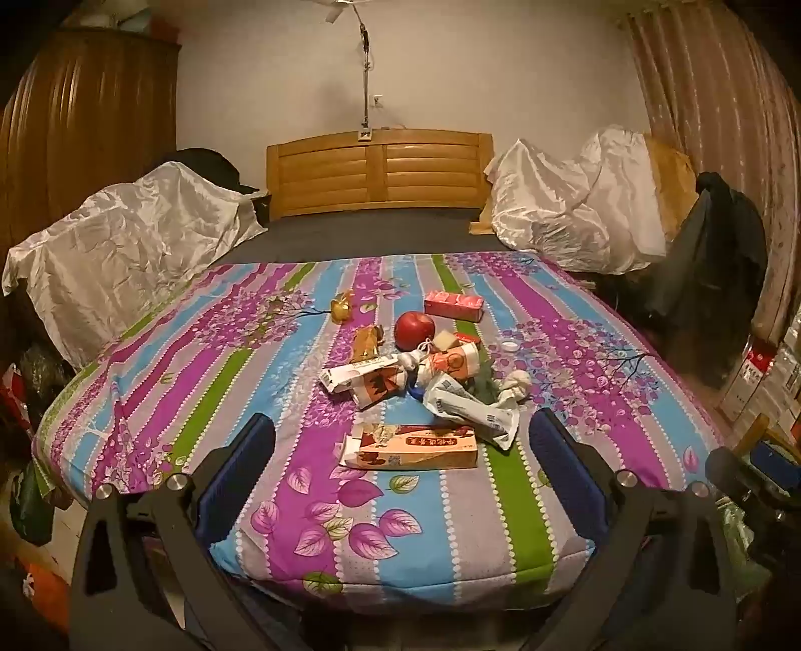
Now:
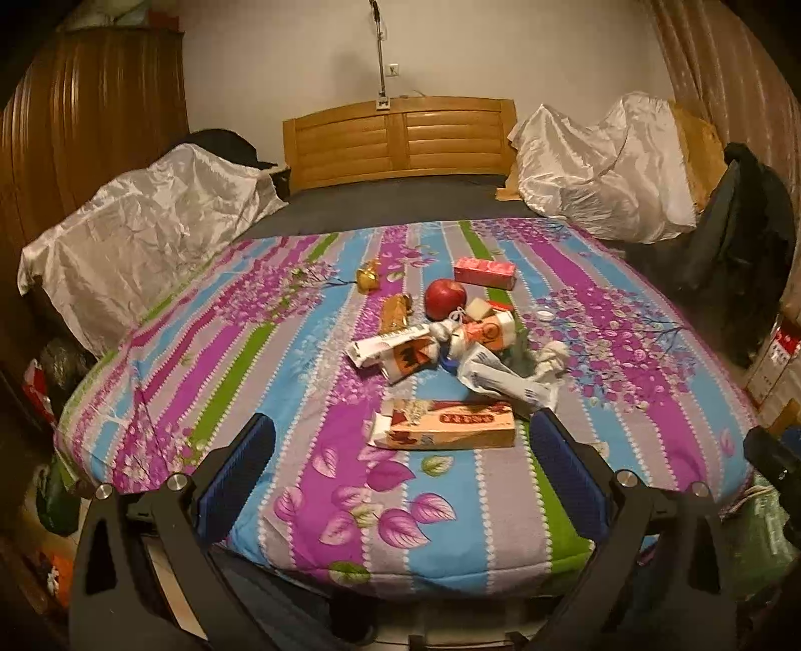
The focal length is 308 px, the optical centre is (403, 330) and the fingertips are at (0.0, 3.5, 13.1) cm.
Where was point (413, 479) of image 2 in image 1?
[382, 496]
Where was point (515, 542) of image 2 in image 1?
[480, 554]
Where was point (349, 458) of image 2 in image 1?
[321, 476]
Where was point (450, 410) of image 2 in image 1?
[416, 433]
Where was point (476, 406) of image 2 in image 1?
[440, 430]
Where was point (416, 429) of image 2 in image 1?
[384, 451]
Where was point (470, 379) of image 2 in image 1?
[435, 405]
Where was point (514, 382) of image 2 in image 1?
[477, 408]
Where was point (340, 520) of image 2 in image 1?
[313, 533]
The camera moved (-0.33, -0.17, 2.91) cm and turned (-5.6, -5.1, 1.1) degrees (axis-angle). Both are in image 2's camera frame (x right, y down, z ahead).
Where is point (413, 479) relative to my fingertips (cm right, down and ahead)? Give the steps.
Match in image 1: (382, 496)
Lens distortion: too large to triangulate
Depth ≈ 29.9 cm
Right of the camera ≈ 1.1 cm
Down from the camera ≈ 15.7 cm
From the fingertips = (right, down, depth) − fingertips = (1.1, 15.7, 29.9) − (0.0, 3.5, 13.1) = (1.1, 12.2, 16.8) cm
Is that point where the fingertips would close? no
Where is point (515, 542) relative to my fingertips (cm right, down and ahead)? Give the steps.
Match in image 1: (480, 554)
Lens distortion: too large to triangulate
Depth ≈ 22.9 cm
Right of the camera ≈ 10.8 cm
Down from the camera ≈ 20.3 cm
From the fingertips = (right, down, depth) − fingertips = (10.8, 20.3, 22.9) − (0.0, 3.5, 13.1) = (10.8, 16.8, 9.8) cm
Is that point where the fingertips would close? no
